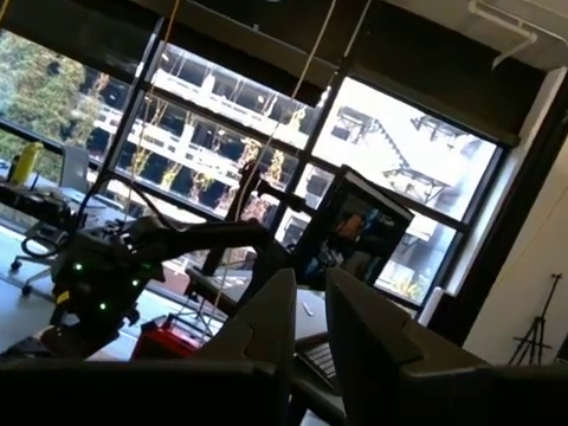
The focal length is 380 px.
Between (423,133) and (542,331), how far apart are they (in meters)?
1.965

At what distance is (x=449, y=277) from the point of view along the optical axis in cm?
352.2

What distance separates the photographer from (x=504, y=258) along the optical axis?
662 mm

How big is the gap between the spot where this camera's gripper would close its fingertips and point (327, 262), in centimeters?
102.1

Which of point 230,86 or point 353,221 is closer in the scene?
point 353,221

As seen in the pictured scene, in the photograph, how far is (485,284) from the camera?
2.189 feet

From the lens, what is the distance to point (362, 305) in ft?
0.263

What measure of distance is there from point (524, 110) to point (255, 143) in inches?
92.87

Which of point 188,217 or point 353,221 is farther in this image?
point 188,217

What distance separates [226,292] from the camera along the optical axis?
113.8 cm

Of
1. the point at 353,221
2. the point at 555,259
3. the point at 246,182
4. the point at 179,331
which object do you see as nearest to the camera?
the point at 353,221

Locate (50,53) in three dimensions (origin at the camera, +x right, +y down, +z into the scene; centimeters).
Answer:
(-210.4, -143.3, 336.3)

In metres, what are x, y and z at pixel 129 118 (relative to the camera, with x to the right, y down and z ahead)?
(-1.400, -0.852, 3.423)

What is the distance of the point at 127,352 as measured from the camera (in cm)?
231.2

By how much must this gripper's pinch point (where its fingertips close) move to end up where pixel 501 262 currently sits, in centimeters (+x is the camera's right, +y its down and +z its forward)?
(36.4, 6.4, 55.3)

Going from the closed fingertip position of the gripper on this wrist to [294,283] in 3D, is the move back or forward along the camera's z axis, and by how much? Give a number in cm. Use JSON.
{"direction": "back", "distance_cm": 1.8}

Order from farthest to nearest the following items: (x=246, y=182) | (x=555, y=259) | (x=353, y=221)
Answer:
(x=555, y=259) → (x=246, y=182) → (x=353, y=221)

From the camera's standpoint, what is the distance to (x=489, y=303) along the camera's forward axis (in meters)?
3.256

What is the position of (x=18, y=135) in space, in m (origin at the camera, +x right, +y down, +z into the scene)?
(-2.371, -0.692, 3.320)

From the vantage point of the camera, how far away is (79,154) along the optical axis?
9.259ft

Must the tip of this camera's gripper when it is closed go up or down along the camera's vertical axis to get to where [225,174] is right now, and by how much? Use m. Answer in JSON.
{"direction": "up", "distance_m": 0.369}

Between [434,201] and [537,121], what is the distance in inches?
40.85

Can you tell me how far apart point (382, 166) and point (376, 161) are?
0.224 ft

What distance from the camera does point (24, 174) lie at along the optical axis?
2154 mm

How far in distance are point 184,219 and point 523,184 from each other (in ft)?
10.275

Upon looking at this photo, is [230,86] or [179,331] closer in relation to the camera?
[179,331]

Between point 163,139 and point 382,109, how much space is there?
1.979m
